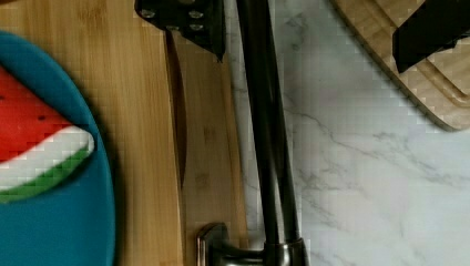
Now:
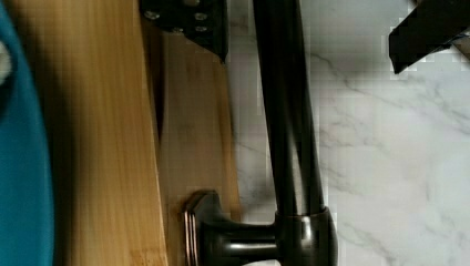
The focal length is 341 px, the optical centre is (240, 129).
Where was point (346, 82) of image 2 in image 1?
[331, 137]
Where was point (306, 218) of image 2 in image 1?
[285, 246]
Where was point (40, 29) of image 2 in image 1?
[108, 114]
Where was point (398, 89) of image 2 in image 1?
[374, 143]
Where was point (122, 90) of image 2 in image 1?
[158, 155]
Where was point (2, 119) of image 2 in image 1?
[83, 173]
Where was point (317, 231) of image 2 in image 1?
[292, 256]
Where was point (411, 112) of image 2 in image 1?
[385, 162]
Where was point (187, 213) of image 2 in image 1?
[200, 238]
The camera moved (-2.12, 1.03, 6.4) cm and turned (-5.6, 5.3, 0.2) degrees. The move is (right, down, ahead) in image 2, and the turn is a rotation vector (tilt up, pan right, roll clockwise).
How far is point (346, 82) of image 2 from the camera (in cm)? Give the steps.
Same point in image 1: (331, 137)
Lens distortion: small
Corrected for the turn = (331, 137) rotated by (5.6, -5.3, -0.2) degrees = (298, 104)
Disparity in x = 298 - 346 = -48 px
Pixels from centre = 298 - 240 = 58 px
Depth = (focal length * move right - pixels from centre * move ahead) / disparity = (341 * (-2.12) - 58 * 6.4) / (-48) = (-722.92 - 371.2) / (-48) = -1094.12 / (-48) = 22.8 cm
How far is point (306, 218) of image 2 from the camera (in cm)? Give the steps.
Same point in image 1: (285, 246)
Lens distortion: small
Corrected for the turn = (285, 246) rotated by (5.6, -5.3, -0.2) degrees = (253, 209)
Disparity in x = 253 - 306 = -53 px
Pixels from centre = 253 - 240 = 13 px
Depth = (focal length * move right - pixels from centre * move ahead) / disparity = (341 * (-2.12) - 13 * 6.4) / (-53) = (-722.92 - 83.2) / (-53) = -806.12 / (-53) = 15.2 cm
